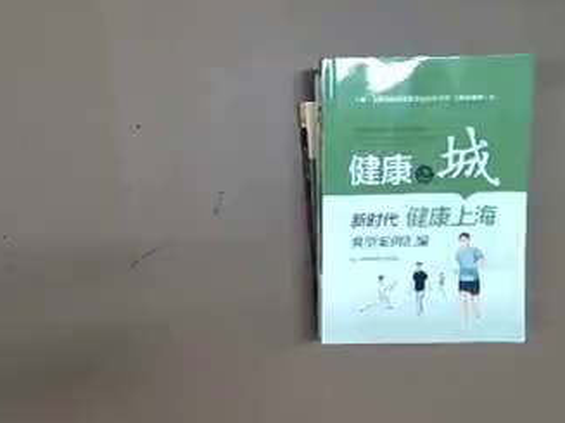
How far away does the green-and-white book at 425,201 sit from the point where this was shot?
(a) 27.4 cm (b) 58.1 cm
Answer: b
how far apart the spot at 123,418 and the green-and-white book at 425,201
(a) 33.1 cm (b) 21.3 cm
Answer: a
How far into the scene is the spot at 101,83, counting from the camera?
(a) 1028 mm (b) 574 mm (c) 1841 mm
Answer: b
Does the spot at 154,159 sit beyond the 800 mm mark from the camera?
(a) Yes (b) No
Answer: b
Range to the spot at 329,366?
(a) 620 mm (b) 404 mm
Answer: a
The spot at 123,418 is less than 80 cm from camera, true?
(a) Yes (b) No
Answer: a
